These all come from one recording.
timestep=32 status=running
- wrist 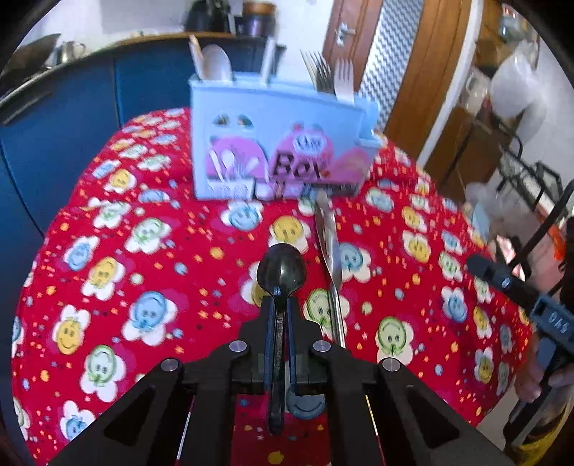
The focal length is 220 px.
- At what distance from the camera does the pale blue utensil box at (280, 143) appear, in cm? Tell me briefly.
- Depth: 16.8 cm.
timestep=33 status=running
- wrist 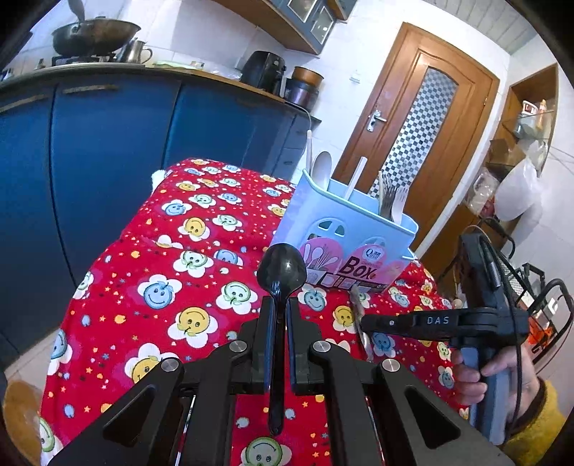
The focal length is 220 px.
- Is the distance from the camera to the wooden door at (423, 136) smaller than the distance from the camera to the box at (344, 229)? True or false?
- False.
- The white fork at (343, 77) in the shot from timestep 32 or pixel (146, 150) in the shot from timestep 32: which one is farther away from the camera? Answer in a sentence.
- Pixel (146, 150) in the shot from timestep 32 lies farther out.
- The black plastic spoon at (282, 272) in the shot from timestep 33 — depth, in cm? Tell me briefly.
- Estimated at 12.9 cm.
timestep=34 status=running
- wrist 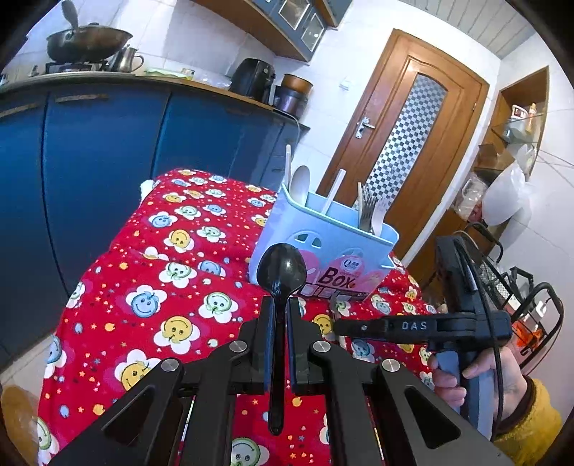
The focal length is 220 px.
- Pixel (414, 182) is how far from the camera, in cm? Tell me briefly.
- 135.0 cm.
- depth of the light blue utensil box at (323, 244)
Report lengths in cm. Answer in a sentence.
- The depth is 23.2 cm.
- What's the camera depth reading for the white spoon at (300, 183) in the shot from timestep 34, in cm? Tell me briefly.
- 24.6 cm from the camera.
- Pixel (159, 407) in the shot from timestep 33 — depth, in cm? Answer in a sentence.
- It's 4.6 cm away.
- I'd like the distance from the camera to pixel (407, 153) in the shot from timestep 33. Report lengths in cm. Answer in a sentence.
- It's 128.7 cm away.
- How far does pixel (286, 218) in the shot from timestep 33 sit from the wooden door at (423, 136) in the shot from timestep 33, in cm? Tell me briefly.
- About 154.2 cm.
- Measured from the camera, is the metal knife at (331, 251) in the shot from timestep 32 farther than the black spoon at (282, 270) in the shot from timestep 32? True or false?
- True.
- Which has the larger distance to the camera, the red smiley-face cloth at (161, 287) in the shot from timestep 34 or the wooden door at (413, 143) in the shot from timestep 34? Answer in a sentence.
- The farther one is the wooden door.
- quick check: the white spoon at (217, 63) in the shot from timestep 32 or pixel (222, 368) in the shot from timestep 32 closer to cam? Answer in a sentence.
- It's pixel (222, 368) in the shot from timestep 32.
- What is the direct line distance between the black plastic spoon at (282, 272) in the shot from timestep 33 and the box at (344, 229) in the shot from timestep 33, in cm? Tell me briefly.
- Estimated: 11.3 cm.
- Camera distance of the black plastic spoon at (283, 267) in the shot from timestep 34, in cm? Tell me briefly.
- About 13.0 cm.
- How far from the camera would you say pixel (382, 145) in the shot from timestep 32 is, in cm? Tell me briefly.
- Approximately 19.7 cm.
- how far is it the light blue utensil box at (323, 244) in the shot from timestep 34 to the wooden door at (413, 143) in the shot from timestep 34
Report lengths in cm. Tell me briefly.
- Looks like 153.2 cm.
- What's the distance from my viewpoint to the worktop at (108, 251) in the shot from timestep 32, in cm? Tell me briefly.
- Close to 14.4 cm.
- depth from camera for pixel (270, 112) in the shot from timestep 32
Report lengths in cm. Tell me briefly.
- 14.5 cm or so.
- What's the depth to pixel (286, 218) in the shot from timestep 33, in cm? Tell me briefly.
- Somewhere near 24.8 cm.
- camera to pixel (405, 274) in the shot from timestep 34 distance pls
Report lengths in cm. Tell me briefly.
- Depth: 45.2 cm.
